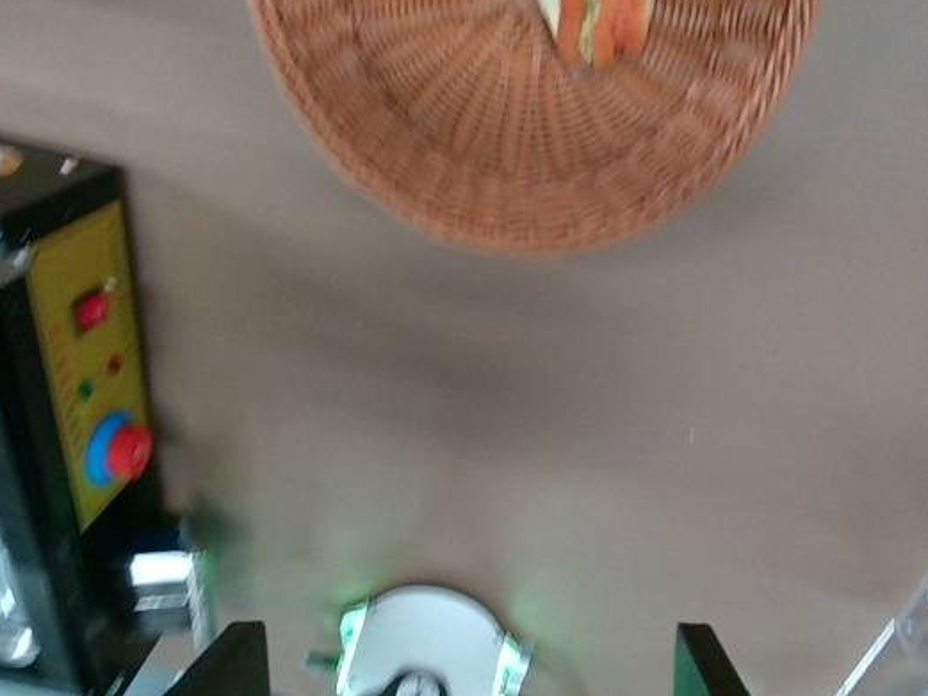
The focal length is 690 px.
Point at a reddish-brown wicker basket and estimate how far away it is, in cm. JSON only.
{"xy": [430, 82], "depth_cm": 41.6}
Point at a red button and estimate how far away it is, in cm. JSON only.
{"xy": [129, 447], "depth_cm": 52.7}
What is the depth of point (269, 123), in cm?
45.2
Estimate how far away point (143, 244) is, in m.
0.509
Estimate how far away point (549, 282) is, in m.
0.495
